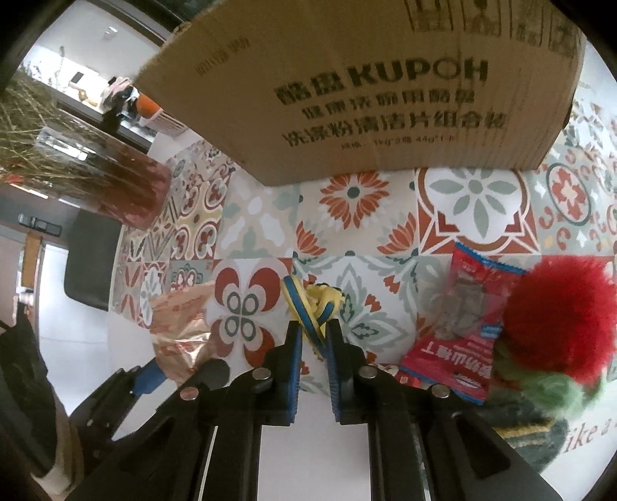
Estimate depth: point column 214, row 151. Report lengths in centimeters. Depth: 26.9cm.
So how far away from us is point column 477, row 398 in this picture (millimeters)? Roughly 91mm.
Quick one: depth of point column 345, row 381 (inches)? The camera is 2.9in from point column 345, row 381.
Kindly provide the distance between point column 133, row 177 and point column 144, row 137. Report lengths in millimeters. I'd say 1682mm.
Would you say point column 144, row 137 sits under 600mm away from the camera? Nope
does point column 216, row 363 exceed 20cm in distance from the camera Nope
